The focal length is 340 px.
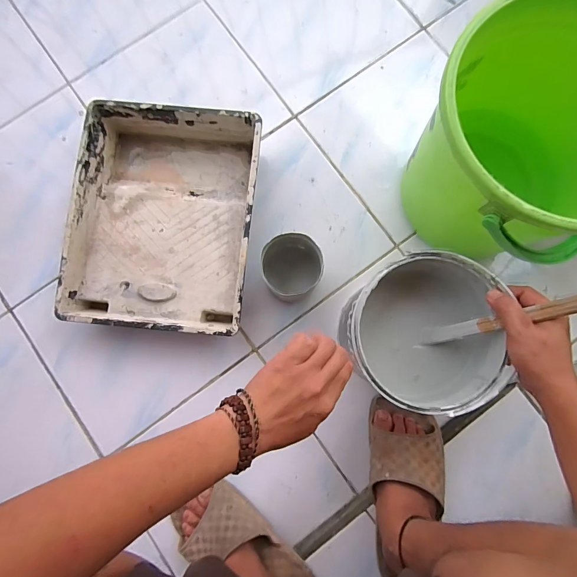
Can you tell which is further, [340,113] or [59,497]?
[340,113]

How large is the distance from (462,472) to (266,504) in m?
0.307

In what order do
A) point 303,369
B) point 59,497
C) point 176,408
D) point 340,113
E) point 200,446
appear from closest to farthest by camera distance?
1. point 59,497
2. point 200,446
3. point 303,369
4. point 176,408
5. point 340,113

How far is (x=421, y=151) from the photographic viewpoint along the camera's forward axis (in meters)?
0.514

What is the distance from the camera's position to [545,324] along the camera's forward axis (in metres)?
0.356

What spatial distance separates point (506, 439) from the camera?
522 mm

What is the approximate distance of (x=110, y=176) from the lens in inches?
23.89

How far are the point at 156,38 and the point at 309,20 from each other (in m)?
0.297

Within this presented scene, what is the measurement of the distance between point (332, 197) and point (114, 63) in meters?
0.476

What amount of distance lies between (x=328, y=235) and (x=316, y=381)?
1.103ft

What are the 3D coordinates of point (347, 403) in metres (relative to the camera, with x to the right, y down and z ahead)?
(0.098, 0.192, 0.571)

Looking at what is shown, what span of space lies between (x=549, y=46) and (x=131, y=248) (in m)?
0.667

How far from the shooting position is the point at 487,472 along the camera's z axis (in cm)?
51.5

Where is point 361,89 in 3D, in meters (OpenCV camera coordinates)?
(0.137, -0.371, 0.639)

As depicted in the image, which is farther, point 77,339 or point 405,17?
point 405,17

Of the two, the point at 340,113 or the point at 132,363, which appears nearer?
the point at 132,363

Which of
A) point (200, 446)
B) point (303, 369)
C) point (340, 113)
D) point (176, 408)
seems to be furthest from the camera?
point (340, 113)

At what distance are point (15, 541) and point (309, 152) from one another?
60.9cm

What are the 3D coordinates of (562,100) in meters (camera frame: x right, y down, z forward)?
(0.381, -0.262, 0.478)

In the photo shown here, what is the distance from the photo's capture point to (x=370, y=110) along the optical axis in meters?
0.634

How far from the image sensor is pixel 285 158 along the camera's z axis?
62.0 cm

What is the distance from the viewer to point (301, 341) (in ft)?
1.050

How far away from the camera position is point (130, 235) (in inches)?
22.43
